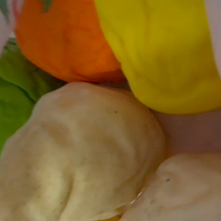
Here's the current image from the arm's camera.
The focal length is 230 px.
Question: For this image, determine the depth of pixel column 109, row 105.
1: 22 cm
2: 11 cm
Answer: 2

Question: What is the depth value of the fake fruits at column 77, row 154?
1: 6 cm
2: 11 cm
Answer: 2

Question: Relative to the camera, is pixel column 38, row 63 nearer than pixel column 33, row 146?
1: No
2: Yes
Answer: 1

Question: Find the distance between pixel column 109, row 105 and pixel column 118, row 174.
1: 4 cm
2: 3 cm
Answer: 2

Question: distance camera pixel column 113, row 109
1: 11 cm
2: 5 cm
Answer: 1

